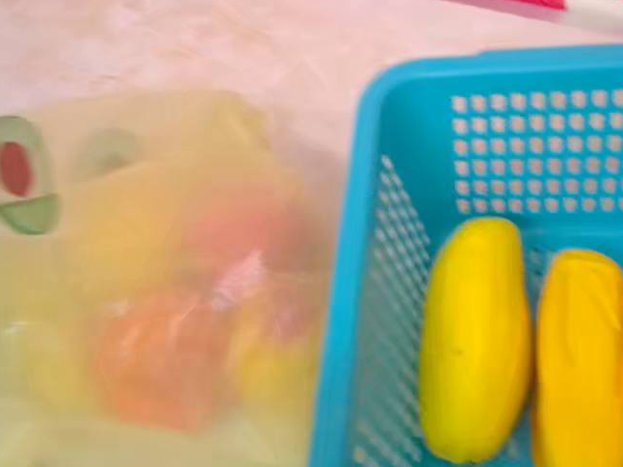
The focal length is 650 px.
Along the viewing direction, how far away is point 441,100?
34.0 centimeters
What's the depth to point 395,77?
33.7 centimeters
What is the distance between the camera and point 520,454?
32.2 centimeters
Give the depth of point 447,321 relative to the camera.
31.3 centimeters
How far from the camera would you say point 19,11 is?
65.5 centimeters
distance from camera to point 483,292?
31.2 centimeters
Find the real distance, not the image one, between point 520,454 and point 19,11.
59.9 centimeters
